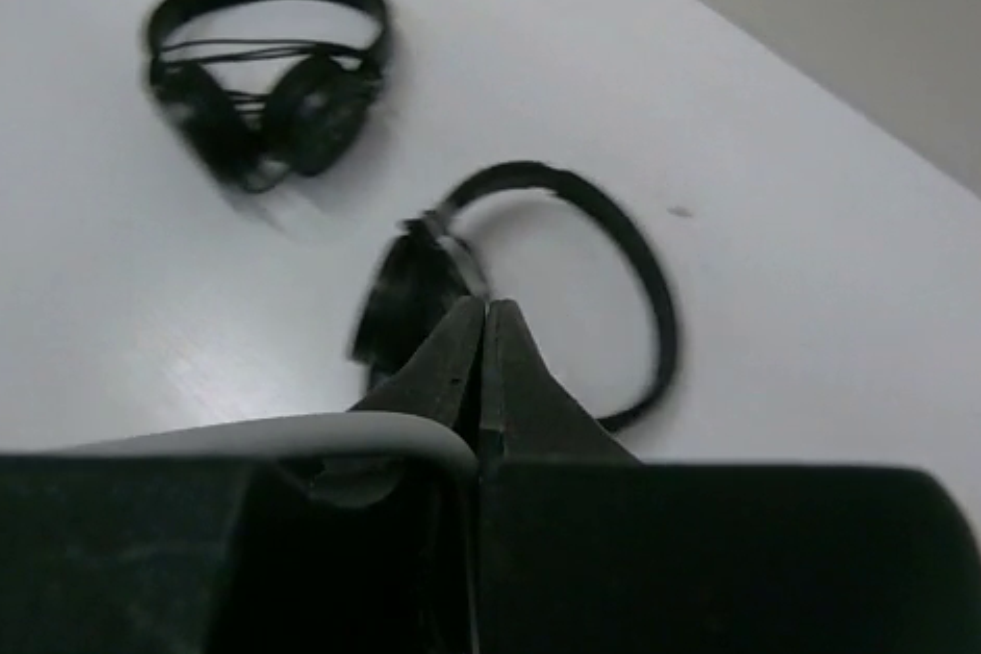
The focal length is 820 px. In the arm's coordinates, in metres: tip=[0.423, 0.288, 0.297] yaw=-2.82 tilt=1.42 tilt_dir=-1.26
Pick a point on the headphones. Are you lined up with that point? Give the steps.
Headphones: pixel (253, 140)
Spot straight below the gripper: (476, 560)
Offset right in the image ≈ -0.129 m
Offset up in the image ≈ 0.205 m
Image right, in the arm's axes = (cos(yaw), sin(yaw)) = (cos(-2.82), sin(-2.82)) = (-0.949, -0.316)
Image up, in the arm's axes = (-sin(yaw), cos(yaw)) = (0.316, -0.949)
Move = offset right * image right + offset up * image up = -0.129 * (-0.949, -0.316) + 0.205 * (0.316, -0.949) = (0.187, -0.154) m
Target = tip + move = (0.423, 0.288) + (0.187, -0.154) = (0.610, 0.134) m
Distance to move = sqrt(0.187^2 + (-0.154)^2) = 0.242 m
Lined up (within 0.02 m)? 0.242 >= 0.02, so no
